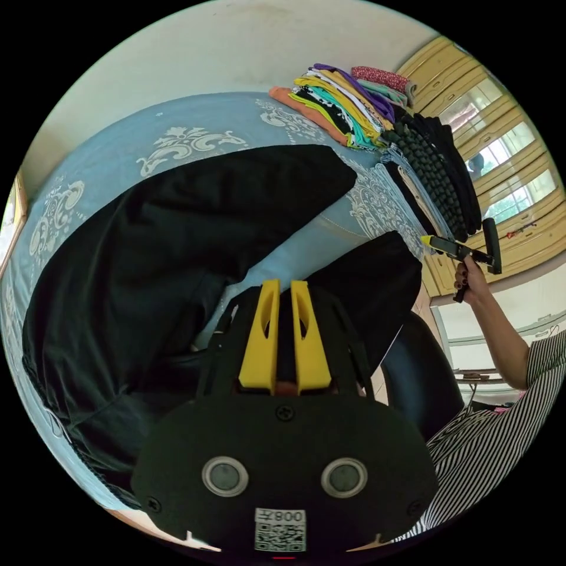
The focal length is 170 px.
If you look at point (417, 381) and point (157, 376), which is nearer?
point (157, 376)

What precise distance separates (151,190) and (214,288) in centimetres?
23.9

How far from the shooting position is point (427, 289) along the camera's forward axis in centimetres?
156.4

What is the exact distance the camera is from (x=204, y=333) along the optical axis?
0.223 m

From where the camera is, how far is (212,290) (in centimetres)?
23.4

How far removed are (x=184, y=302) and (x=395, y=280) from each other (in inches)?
17.75

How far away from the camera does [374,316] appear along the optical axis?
12.67 inches

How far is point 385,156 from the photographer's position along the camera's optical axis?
47.1 cm

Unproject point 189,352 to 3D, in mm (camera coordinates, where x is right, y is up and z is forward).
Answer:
(-138, -92, 205)

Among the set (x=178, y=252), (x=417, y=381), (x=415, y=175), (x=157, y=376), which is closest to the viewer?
(x=157, y=376)

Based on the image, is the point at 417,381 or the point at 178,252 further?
the point at 417,381

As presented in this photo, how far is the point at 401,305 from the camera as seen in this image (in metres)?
0.364

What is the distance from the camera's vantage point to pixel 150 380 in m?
0.165

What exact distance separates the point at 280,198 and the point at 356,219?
218 millimetres

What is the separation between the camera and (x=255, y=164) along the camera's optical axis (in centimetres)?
31.7

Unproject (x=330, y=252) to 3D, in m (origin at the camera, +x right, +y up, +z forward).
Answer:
(0.095, 0.075, 0.340)

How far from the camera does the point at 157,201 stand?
224mm

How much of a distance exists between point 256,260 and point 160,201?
216mm

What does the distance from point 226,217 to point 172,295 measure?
0.158 metres

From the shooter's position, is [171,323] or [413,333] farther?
[413,333]

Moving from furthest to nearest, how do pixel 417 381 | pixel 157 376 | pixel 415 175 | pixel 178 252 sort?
pixel 415 175 → pixel 417 381 → pixel 178 252 → pixel 157 376

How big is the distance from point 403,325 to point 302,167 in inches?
19.12

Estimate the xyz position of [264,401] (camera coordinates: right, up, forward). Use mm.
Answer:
(-7, -40, 50)
